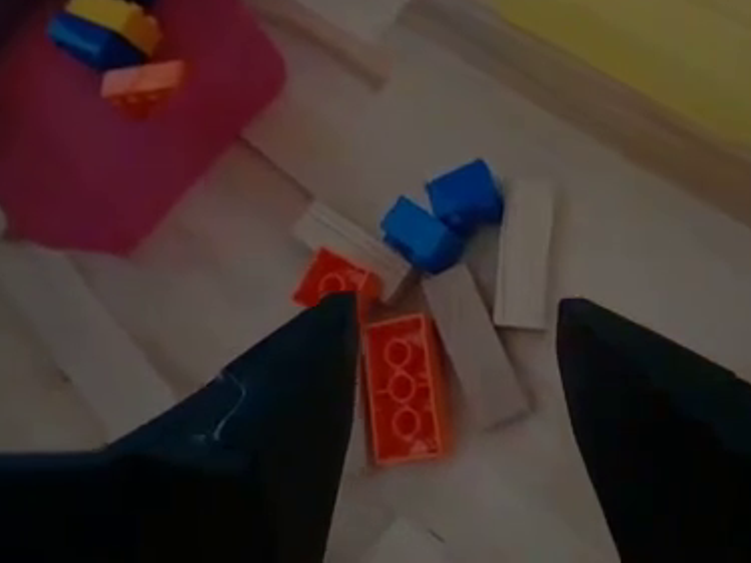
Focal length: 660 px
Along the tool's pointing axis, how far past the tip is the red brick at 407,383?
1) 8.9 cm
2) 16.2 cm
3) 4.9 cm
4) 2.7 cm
2
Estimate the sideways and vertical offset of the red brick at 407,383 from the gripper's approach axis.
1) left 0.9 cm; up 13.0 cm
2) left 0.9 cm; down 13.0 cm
2
